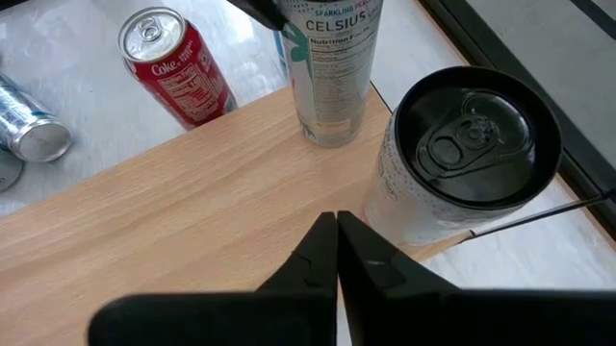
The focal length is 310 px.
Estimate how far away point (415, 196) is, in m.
0.120
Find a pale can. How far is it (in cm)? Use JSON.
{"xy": [469, 159], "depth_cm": 11.1}
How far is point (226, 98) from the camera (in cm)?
30.4
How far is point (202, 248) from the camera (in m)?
0.260
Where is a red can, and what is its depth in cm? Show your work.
Position in the image: (169, 62)
Opposite edges: (144, 84), (206, 48)
Span in the image = √((206 − 144)² + (84 − 48)²) = 72 px
Real span ≈ 5.8 cm
Distance from the camera = focal length × real span ÷ span in the image = 310 × 5.8 ÷ 72 = 25.0 cm
